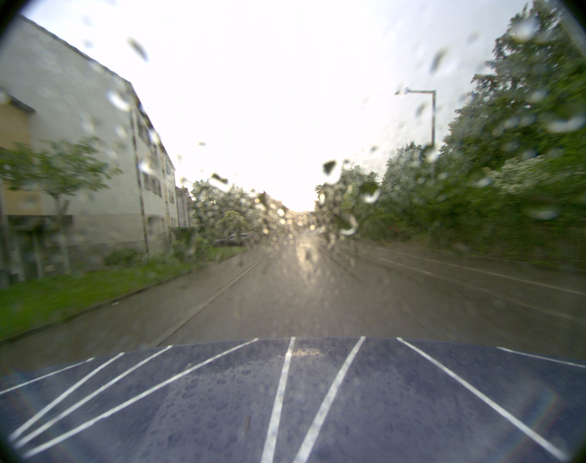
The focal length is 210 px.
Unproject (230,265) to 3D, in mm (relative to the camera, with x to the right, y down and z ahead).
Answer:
(-3237, 1638, 10470)

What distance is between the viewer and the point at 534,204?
5.96 metres

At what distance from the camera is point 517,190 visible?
6182 millimetres

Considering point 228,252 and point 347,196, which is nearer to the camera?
point 228,252

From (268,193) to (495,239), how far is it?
218 feet

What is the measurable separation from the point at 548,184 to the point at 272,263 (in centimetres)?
1051

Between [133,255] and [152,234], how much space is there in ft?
15.4

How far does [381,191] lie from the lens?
22703 mm

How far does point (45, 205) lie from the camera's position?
8.50m

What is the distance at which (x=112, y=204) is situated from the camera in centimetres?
938

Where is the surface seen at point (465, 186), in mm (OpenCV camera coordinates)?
(7343, -2035, 8828)

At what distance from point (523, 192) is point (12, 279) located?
16.5m

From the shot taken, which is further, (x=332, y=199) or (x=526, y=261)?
(x=332, y=199)

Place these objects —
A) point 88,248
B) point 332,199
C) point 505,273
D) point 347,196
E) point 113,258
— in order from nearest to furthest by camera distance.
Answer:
point 505,273 → point 113,258 → point 88,248 → point 347,196 → point 332,199

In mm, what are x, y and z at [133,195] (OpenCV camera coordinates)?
(-7589, -1804, 9693)

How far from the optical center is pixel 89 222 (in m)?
9.10

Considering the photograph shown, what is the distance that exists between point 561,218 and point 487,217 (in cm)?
212

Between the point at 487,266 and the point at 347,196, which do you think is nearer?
the point at 487,266

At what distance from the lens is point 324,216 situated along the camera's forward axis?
152ft

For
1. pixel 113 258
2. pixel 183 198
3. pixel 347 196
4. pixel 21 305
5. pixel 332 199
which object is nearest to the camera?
pixel 21 305

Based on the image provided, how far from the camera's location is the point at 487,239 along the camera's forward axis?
297 inches

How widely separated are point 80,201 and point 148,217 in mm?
2944

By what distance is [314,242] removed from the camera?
26.2m
